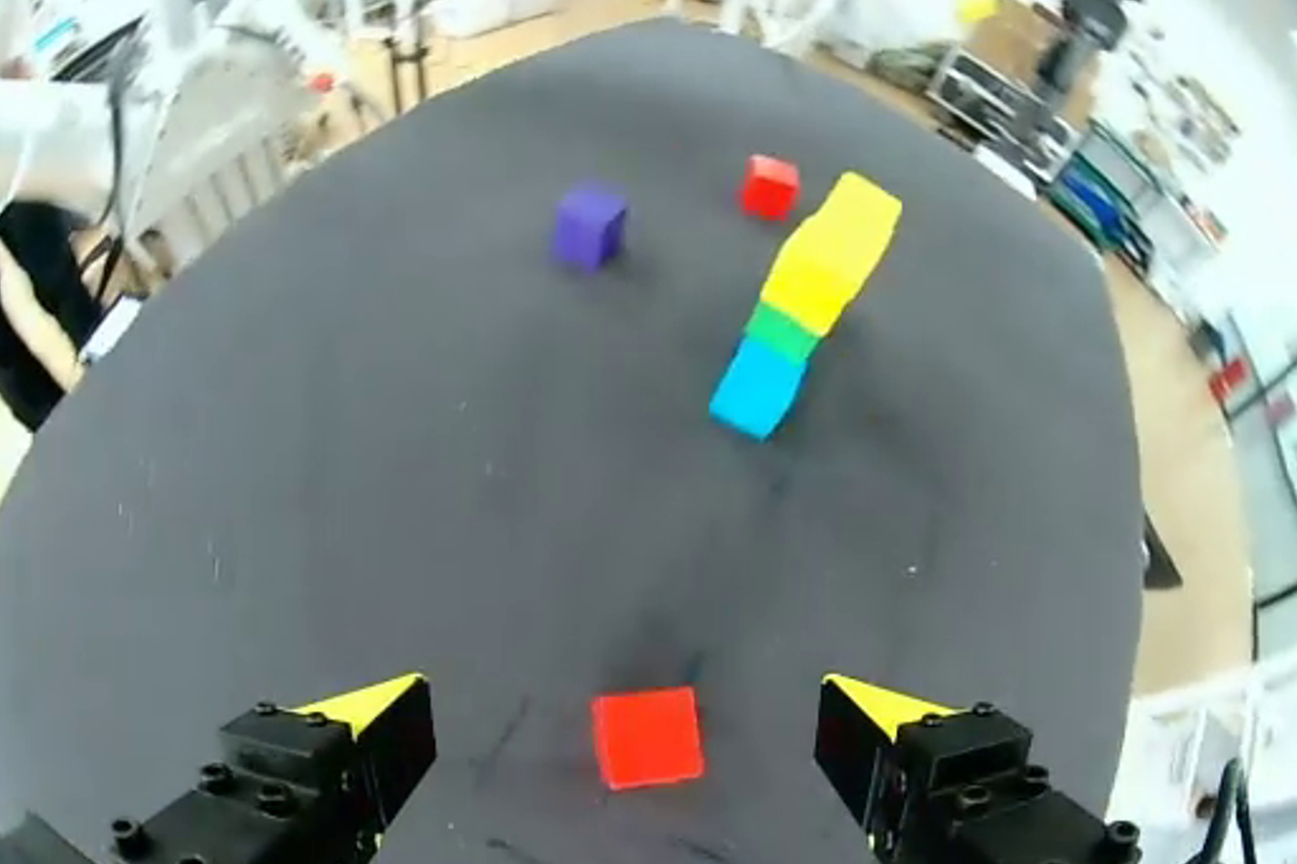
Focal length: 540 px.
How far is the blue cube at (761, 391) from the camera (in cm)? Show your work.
Actual span ≈ 3.1 cm
Opposite edges: (724, 373), (788, 404)
Span in the image = √((788 - 724)² + (404 - 373)²) = 71 px
Depth = focal length · actual span / span in the image = 540 · 3.1 / 71 = 23.6 cm
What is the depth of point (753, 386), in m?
0.22
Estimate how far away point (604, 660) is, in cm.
19.2
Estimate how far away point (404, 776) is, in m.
0.09
